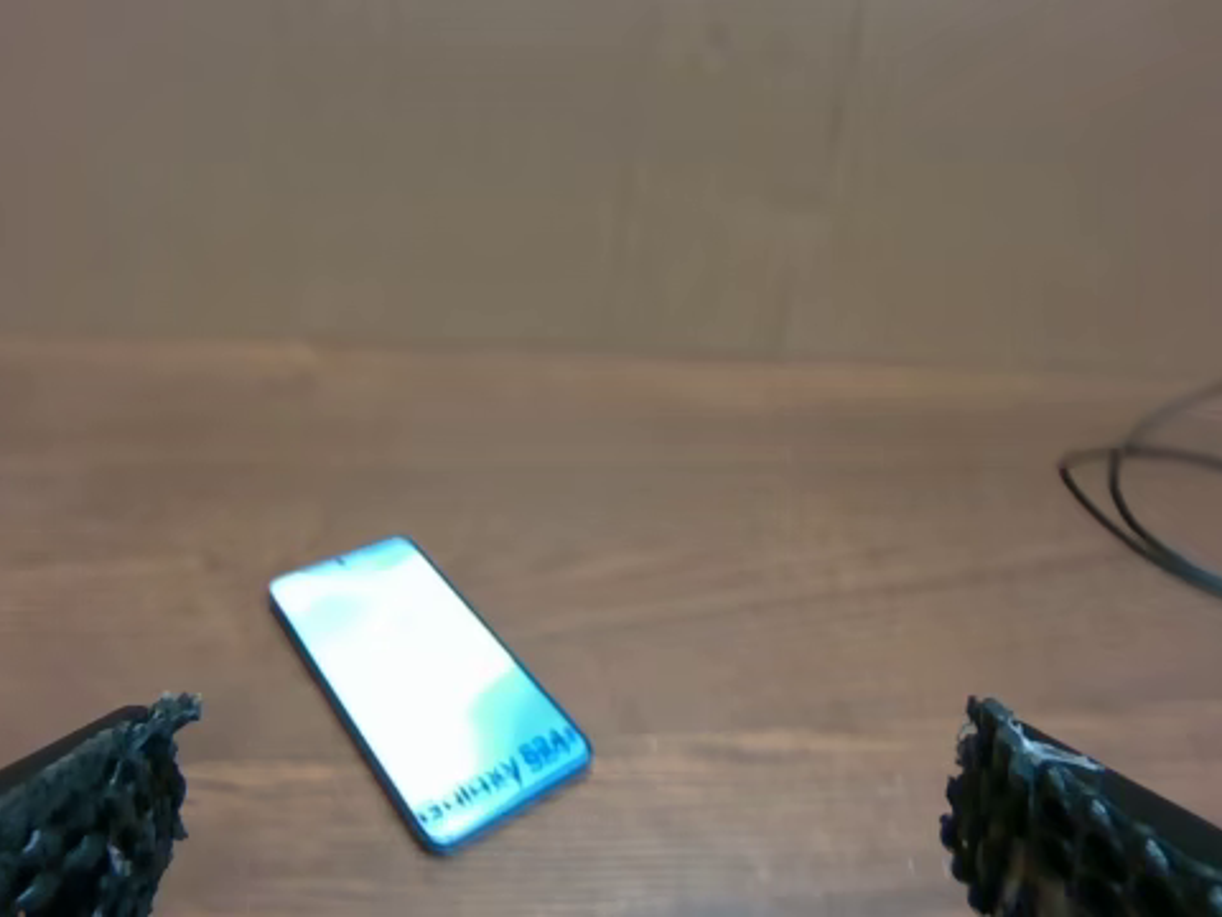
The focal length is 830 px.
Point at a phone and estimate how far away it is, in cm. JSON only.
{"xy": [469, 742], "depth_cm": 32.2}
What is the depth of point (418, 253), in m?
0.602
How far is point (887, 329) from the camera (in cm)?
69.8
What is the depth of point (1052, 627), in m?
0.433
